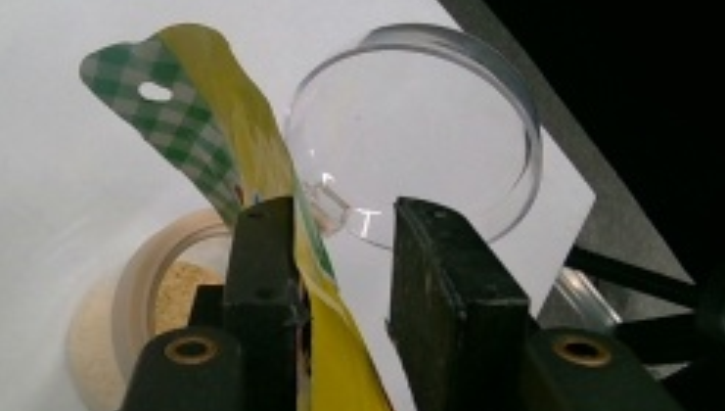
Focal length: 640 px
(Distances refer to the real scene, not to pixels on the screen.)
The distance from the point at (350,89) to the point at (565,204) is 32.9 cm.
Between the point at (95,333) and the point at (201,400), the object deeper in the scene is the point at (95,333).
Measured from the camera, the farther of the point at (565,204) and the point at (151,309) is the point at (565,204).
